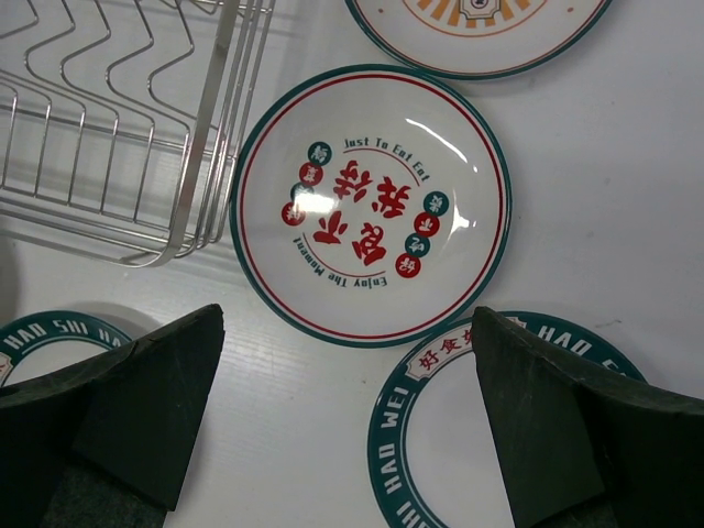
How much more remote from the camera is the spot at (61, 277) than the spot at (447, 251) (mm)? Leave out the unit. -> 48
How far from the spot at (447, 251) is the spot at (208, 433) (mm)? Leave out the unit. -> 238
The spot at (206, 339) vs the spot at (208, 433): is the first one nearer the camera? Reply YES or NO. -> YES
